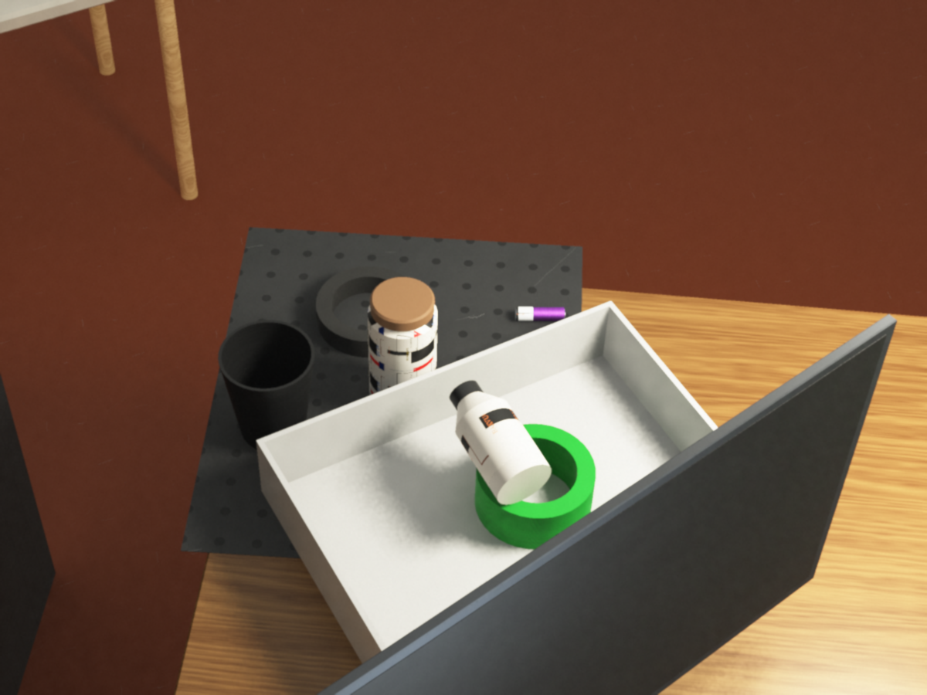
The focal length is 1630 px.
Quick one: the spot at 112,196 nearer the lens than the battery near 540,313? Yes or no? No.
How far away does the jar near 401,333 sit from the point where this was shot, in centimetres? 150
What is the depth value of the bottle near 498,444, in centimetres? 143
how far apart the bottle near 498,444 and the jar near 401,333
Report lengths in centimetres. 15
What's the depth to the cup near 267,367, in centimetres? 156
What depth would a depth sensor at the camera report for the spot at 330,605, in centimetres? 143
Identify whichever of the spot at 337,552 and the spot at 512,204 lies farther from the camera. spot at 512,204
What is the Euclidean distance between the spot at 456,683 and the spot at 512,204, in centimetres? 180
